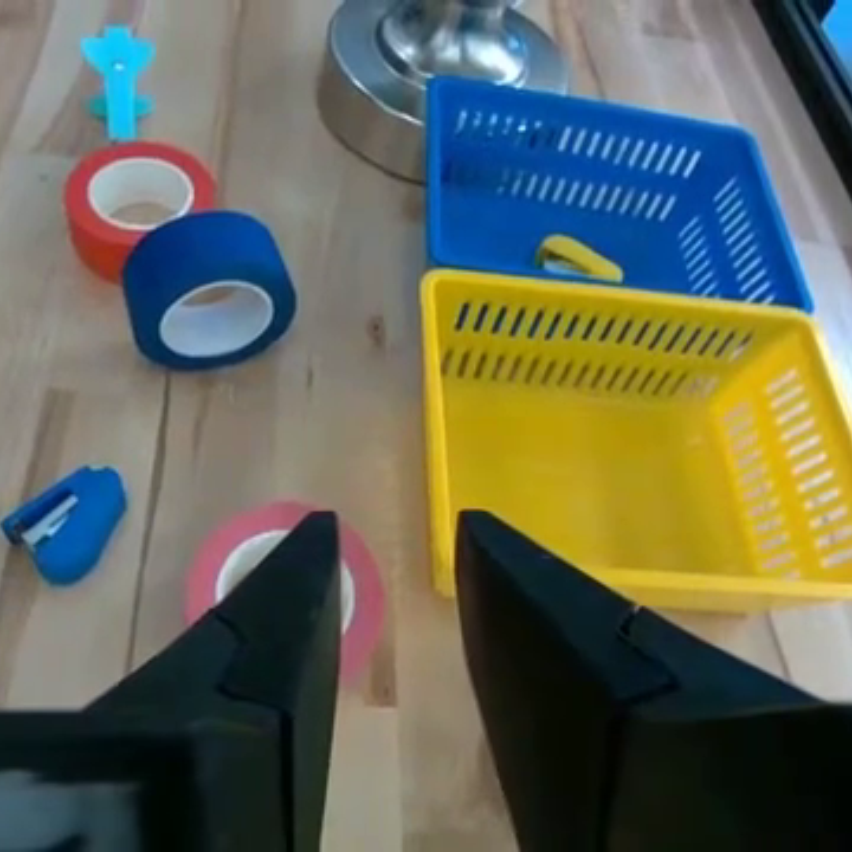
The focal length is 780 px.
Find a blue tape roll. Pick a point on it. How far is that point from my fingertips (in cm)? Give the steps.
Where the fingertips would meet: at (416, 556), depth ≈ 10.9 cm
Blue tape roll: at (207, 256), depth ≈ 26.1 cm
Forward = object depth − fingertip depth = 26.1 − 10.9 = 15.2 cm
Right of the fingertips ≈ -5.6 cm
Down from the fingertips ≈ -7.5 cm
Straight-line distance = √(forward² + right² + down²) = √(15.2² + (-5.6)² + (-7.5)²) = 17.9 cm
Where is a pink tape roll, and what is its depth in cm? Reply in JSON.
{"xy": [237, 545], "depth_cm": 24.5}
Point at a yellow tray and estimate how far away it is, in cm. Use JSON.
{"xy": [637, 422], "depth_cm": 32.3}
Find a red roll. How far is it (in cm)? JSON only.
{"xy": [143, 173], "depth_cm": 32.9}
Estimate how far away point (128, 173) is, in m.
0.327
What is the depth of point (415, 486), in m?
0.293
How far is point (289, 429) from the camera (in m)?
0.298
